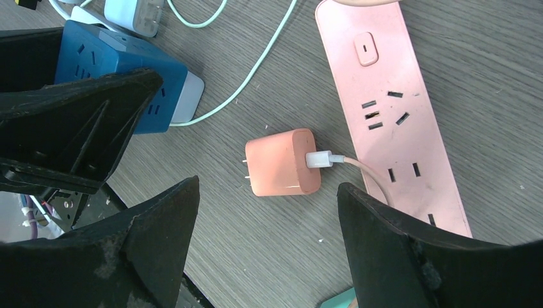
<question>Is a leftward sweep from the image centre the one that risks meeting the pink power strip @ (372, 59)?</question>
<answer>no</answer>
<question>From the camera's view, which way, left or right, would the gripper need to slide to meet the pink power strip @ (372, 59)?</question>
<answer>right</answer>
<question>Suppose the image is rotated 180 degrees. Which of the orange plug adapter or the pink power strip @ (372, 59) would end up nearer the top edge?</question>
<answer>the orange plug adapter</answer>
